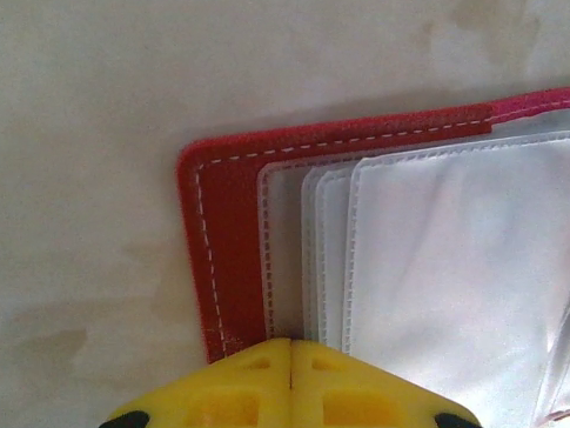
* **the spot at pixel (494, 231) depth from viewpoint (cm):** 9.0
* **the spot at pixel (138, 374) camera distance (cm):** 9.0
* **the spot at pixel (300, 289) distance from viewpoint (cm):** 8.7
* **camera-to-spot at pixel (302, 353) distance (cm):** 8.4
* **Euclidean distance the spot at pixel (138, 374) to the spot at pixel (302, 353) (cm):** 3.2
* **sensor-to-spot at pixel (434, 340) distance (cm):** 9.7
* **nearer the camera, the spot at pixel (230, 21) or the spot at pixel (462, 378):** spot at pixel (230, 21)
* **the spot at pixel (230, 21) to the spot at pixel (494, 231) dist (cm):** 6.3
